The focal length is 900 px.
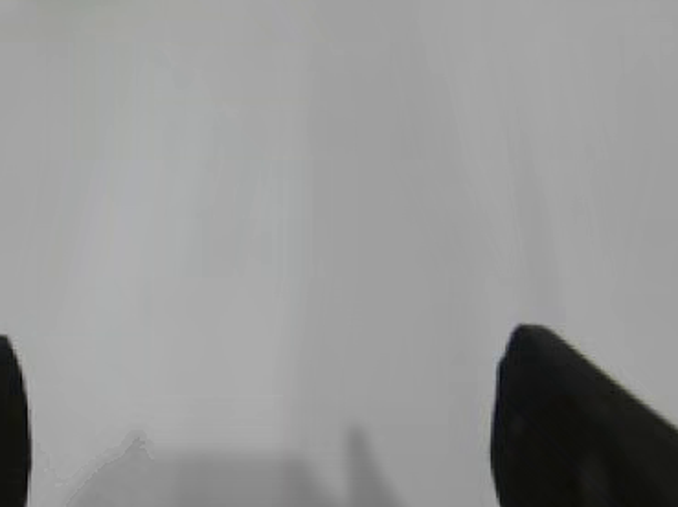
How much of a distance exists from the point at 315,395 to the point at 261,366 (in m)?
0.020

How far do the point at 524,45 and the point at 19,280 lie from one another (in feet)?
0.767

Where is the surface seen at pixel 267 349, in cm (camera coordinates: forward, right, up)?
(30.5, -2.4, -3.3)

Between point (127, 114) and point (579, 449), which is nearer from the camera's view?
point (579, 449)

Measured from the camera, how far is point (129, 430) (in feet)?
0.934

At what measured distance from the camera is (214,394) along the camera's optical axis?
294 millimetres

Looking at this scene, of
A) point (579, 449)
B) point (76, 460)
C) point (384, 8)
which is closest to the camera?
point (579, 449)

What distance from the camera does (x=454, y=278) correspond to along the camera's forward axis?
0.326 meters

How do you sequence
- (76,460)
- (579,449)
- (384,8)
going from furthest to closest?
(384,8), (76,460), (579,449)

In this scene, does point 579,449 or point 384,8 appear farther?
point 384,8

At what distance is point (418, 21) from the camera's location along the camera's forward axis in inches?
15.83

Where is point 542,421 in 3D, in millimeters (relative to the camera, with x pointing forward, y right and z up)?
(107, 23, -19)

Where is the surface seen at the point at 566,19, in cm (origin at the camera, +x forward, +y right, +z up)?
(40.8, 10.1, 10.5)

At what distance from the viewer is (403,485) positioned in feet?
0.927

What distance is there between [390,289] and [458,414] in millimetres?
50

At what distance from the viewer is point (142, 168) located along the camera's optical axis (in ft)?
1.129

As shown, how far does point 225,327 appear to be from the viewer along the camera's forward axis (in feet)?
1.010

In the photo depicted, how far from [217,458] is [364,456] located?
0.046 meters

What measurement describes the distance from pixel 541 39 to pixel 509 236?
4.33 inches

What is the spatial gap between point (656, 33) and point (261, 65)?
0.573 ft

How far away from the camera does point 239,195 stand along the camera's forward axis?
1.116ft

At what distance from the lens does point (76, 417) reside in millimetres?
285

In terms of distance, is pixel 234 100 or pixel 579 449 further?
pixel 234 100
